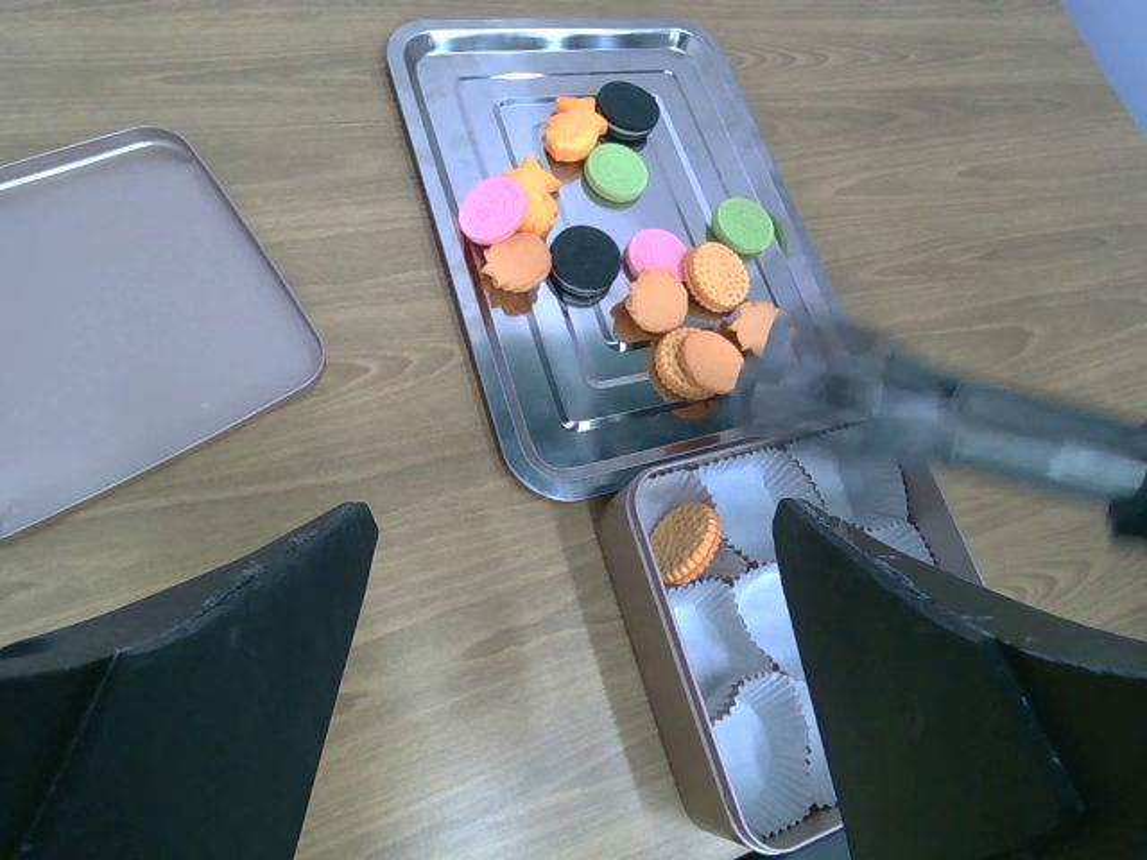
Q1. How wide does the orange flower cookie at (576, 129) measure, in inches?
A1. Around 1.7 in, I'd say.

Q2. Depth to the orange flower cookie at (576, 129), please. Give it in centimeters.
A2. The orange flower cookie at (576, 129) sits about 46.9 cm away.

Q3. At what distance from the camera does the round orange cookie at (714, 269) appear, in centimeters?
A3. The depth is 45.8 cm.

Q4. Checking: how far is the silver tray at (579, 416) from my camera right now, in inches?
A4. Estimated at 16.3 in.

